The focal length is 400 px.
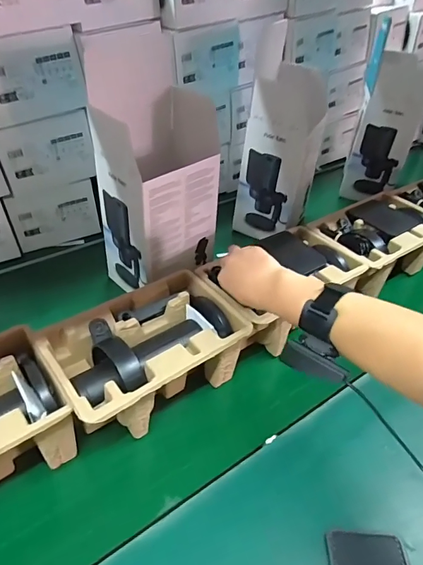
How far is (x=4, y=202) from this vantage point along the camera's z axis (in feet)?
2.230

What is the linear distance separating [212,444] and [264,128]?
525 mm

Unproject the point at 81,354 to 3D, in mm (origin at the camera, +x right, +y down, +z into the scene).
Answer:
(-160, 89, 499)

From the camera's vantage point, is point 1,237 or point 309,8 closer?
point 1,237

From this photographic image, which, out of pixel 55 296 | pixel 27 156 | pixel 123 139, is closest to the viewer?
pixel 123 139

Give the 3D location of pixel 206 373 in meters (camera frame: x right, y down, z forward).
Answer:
(-0.007, 0.125, 0.560)

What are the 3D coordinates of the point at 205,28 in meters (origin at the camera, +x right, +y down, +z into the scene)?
(-0.010, -0.439, 0.700)

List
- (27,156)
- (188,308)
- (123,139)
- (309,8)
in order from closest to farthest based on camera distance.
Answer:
(123,139), (188,308), (27,156), (309,8)

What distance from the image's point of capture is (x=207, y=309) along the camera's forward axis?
535mm

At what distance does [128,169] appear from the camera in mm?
525

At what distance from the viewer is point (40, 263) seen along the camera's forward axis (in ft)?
2.431

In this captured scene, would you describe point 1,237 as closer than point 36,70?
No

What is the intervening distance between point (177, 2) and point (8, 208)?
1.437 ft

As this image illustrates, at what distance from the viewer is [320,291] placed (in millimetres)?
411

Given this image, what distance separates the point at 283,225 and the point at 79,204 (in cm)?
39.3

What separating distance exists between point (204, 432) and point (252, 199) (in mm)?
456

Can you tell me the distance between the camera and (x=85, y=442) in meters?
0.493

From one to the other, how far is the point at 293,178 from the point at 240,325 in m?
0.352

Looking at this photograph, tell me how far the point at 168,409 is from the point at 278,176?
0.460 metres

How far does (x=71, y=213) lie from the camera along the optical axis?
29.56 inches

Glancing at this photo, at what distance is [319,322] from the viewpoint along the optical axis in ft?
1.320

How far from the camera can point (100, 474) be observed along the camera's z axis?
1.642 ft
